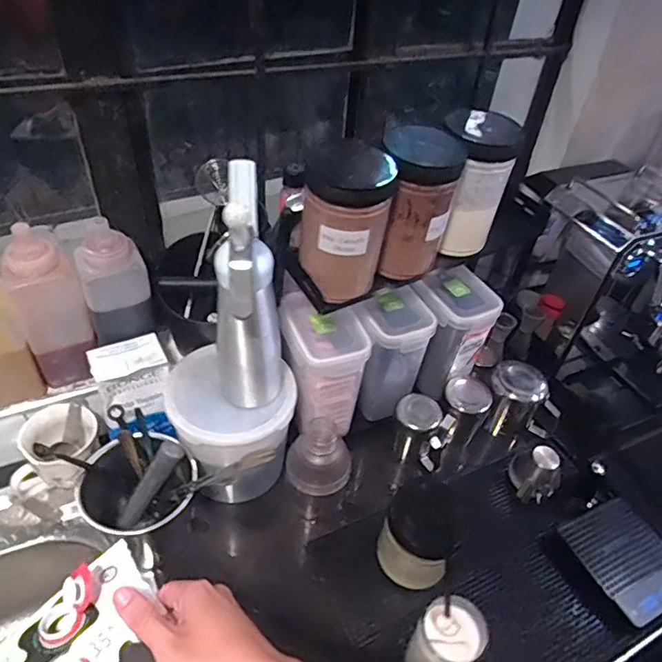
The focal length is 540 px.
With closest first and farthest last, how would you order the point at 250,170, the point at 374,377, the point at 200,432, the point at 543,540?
the point at 250,170
the point at 200,432
the point at 543,540
the point at 374,377

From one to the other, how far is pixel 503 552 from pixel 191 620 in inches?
20.22

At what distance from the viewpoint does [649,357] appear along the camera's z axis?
3.266 feet

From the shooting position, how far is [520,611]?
2.380ft

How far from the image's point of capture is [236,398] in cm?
70.1

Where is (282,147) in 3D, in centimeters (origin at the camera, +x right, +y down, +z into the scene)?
(-7.1, -26.7, 78.0)

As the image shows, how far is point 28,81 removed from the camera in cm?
56.8

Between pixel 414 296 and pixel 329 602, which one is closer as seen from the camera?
pixel 329 602

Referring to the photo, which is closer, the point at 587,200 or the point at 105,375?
the point at 105,375

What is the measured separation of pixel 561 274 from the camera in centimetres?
106.6

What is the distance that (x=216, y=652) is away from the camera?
0.388 metres

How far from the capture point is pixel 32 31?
0.571 meters

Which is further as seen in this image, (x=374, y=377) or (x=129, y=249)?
(x=374, y=377)

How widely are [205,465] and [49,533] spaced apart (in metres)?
0.250

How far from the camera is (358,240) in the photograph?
0.590 metres

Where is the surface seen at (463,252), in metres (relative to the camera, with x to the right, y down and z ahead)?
(0.186, -0.110, 0.750)

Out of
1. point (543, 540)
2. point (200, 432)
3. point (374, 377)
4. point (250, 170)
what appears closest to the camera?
point (250, 170)

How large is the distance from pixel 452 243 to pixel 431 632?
18.67 inches

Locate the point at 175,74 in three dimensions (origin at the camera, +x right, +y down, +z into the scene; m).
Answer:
(-0.187, -0.308, 0.644)

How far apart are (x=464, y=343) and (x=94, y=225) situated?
547 millimetres

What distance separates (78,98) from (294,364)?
41.2cm

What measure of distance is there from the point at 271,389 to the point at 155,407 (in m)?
0.170

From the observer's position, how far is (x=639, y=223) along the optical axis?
0.780 metres
